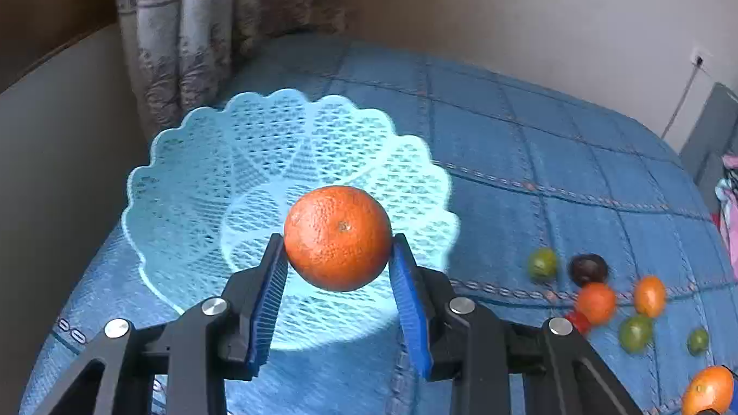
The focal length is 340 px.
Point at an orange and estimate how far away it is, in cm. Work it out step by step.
Location: (337, 229)
Edge pixels: (284, 238), (391, 238)
Size in the image = 391 − 284 = 107 px
Real size ≈ 3.6 cm
Distance from the camera = focal length × real size / size in the image = 340 × 3.6 / 107 = 11.4 cm
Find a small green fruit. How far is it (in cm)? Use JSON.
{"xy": [542, 261], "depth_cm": 22.4}
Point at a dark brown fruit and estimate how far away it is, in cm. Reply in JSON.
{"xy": [587, 268], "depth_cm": 20.9}
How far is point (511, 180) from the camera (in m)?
0.32
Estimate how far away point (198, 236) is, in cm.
22.3
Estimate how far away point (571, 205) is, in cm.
30.1
